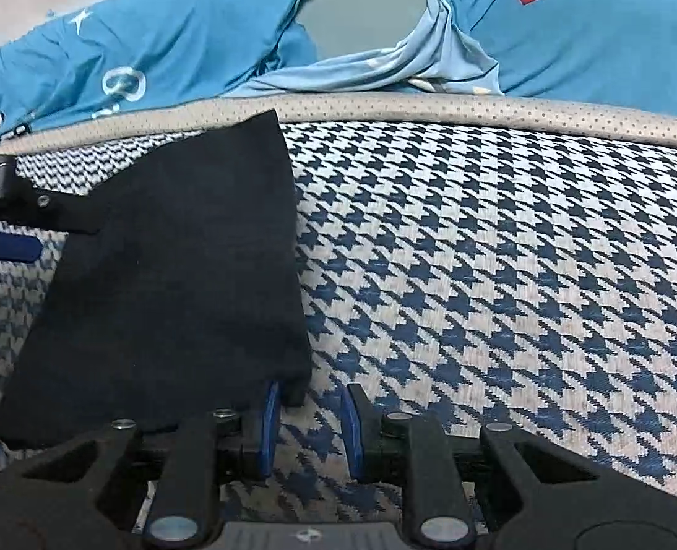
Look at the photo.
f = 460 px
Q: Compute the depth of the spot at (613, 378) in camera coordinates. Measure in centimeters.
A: Roughly 18.8 cm from the viewpoint.
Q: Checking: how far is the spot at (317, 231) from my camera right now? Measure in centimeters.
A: It's roughly 29.8 cm from the lens.
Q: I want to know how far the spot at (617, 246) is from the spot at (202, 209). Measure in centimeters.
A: Around 24.8 cm, point to point.
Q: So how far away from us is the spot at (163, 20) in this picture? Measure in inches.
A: Somewhere near 17.7 in.
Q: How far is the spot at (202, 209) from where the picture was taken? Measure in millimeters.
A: About 241 mm.
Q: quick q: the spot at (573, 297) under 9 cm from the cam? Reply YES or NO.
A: NO
